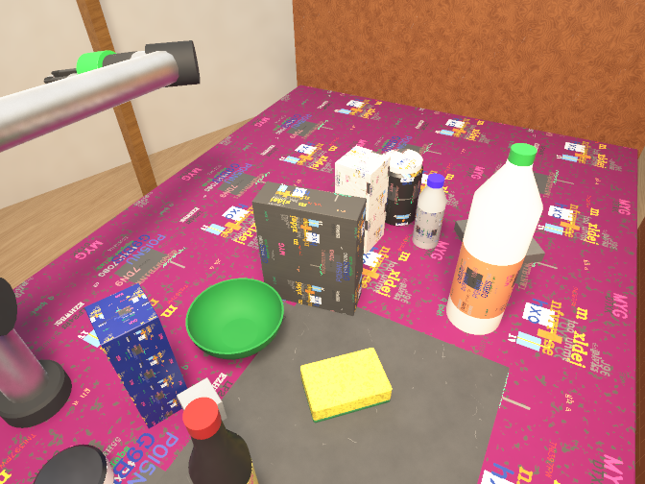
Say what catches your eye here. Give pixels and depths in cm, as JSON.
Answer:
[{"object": "jar", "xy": [403, 186], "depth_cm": 86.2}, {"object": "bottle", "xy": [495, 244], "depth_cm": 59.8}, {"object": "box", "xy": [311, 245], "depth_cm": 67.7}, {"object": "sponge", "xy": [345, 384], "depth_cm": 62.0}]

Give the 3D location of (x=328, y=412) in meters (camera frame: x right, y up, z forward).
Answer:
(0.009, -0.231, 0.604)

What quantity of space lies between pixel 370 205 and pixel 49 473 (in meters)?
0.599

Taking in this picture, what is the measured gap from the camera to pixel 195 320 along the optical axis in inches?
27.99

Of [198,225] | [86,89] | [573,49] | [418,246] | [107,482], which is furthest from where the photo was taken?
[573,49]

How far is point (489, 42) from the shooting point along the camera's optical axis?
1.163 meters

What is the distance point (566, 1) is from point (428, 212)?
659 mm

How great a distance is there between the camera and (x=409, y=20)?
1.223m

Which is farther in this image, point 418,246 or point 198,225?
point 198,225

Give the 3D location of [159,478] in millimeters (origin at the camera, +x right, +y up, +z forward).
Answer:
(-205, -299, 563)

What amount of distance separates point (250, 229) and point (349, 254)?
336 millimetres

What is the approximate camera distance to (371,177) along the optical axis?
756 millimetres

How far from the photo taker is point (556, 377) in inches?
25.96

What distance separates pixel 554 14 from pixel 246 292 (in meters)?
0.970

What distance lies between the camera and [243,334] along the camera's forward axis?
72.4 centimetres

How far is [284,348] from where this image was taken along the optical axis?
0.708 m

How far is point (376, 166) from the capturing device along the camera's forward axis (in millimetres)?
766
